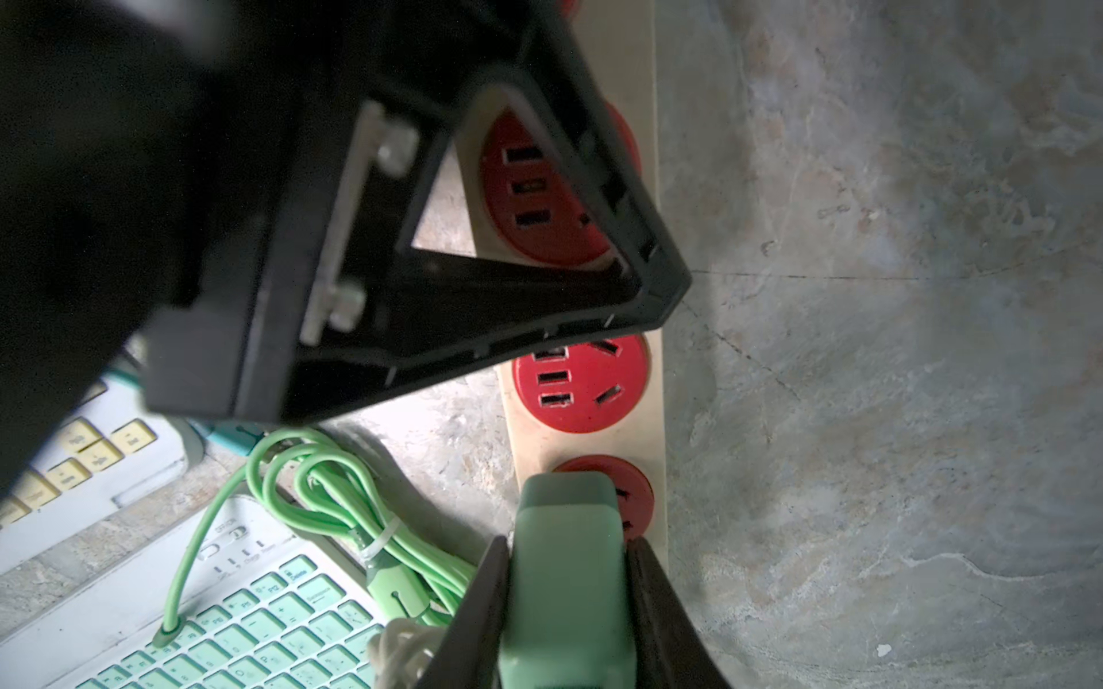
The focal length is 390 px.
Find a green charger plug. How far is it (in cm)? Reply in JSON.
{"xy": [569, 644], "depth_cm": 7.0}
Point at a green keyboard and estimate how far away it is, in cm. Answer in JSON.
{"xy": [285, 635], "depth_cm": 17.3}
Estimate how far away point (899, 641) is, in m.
0.193
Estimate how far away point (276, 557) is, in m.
0.158
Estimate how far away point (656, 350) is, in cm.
10.1
